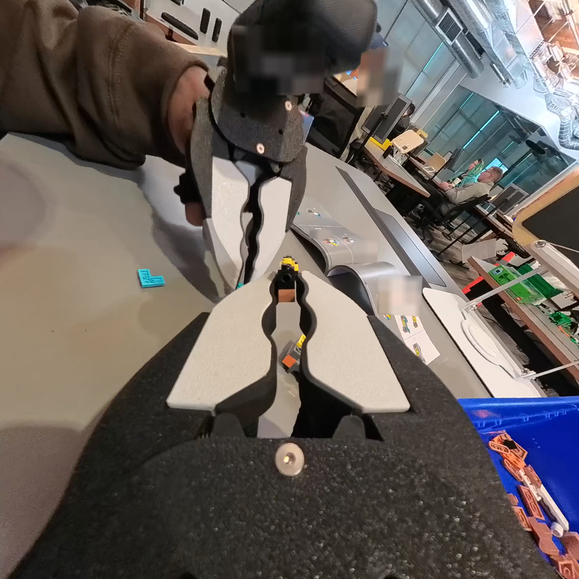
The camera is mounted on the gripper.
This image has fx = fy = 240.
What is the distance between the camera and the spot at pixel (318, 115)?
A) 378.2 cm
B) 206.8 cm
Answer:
B
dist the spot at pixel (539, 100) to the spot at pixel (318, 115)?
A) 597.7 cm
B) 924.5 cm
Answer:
A
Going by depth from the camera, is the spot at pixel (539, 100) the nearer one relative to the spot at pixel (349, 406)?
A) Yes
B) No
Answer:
B
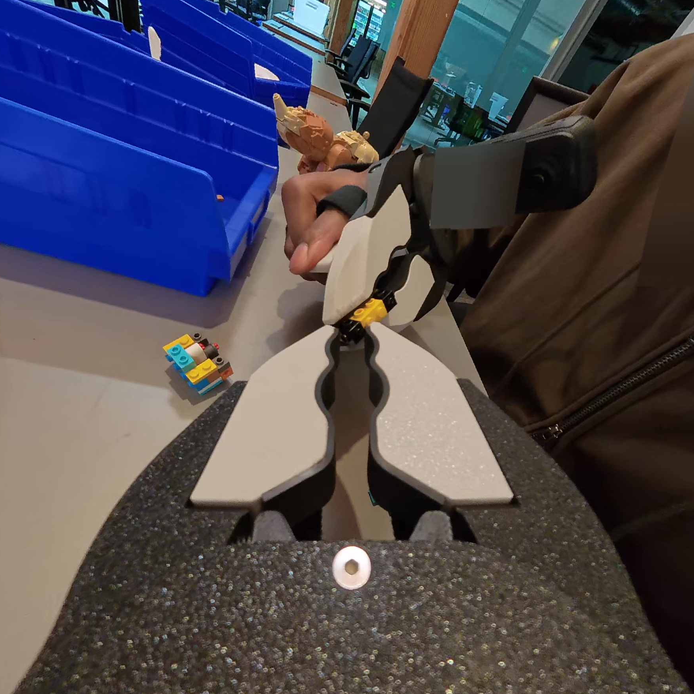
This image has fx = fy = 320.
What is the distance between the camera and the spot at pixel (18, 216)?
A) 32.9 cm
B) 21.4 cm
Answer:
B
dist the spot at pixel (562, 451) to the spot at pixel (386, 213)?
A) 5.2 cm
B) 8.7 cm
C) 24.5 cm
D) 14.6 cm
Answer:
C
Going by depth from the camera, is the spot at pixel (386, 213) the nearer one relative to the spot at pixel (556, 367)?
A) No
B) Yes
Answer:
B
